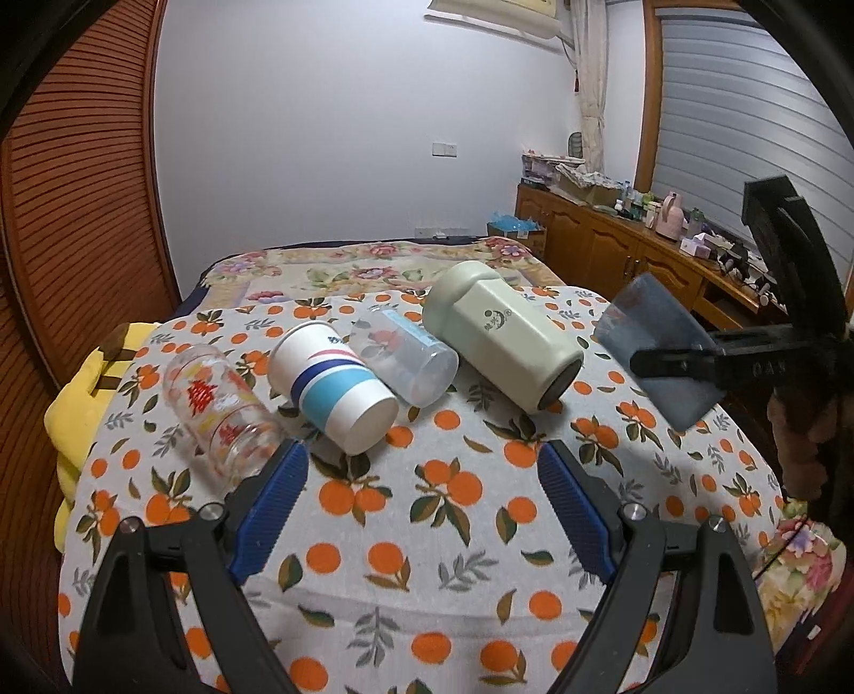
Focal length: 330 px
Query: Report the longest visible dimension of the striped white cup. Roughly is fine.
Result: 0.10 metres.
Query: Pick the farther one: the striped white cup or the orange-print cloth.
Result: The striped white cup.
